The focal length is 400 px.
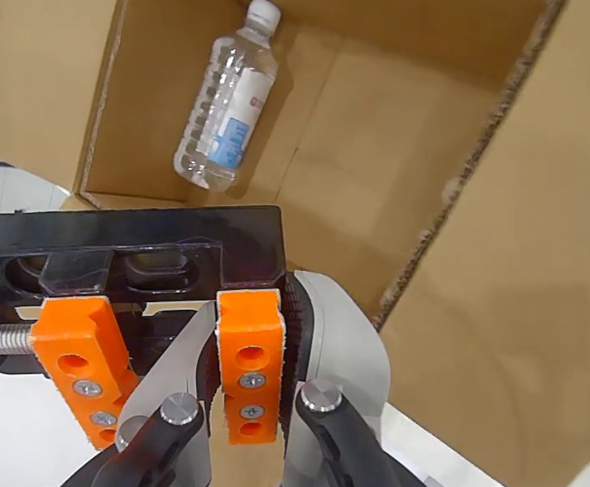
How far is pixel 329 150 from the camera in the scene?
1.388ft

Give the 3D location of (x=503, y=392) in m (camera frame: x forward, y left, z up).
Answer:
(0.214, -0.109, -0.080)

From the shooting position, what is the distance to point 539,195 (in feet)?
0.678

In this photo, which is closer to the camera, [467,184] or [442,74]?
[467,184]

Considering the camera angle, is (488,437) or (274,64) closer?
(488,437)

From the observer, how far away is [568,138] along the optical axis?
0.201 m

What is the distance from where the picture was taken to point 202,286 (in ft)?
0.385

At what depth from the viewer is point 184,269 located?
0.116 m

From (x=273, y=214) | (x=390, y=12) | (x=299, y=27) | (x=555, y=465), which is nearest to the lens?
(x=273, y=214)

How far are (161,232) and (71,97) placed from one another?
32.3cm

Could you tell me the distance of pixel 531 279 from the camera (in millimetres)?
208

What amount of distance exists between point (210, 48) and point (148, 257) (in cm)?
38.2

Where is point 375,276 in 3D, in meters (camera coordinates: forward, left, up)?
(0.405, -0.078, -0.037)

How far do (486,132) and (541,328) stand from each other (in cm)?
10.4

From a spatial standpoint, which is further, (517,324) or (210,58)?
(210,58)

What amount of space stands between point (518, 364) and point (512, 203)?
0.270 feet

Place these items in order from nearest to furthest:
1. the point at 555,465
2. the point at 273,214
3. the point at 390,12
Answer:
1. the point at 273,214
2. the point at 555,465
3. the point at 390,12

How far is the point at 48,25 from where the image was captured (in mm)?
342

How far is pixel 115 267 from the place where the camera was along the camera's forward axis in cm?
10.5

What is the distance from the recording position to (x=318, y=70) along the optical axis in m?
0.425

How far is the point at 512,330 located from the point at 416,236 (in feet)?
0.600

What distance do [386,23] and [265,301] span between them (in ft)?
1.050

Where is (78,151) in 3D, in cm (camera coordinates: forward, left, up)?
(36.2, 20.5, 8.5)
